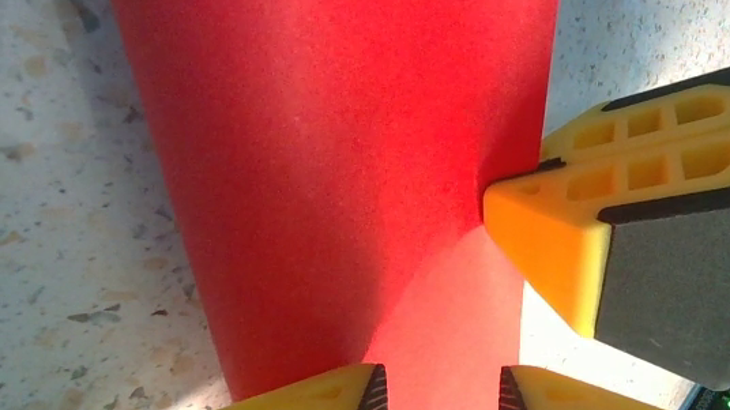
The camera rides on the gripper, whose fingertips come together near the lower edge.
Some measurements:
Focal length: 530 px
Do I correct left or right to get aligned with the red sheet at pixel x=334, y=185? Left
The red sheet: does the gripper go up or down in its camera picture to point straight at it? Up
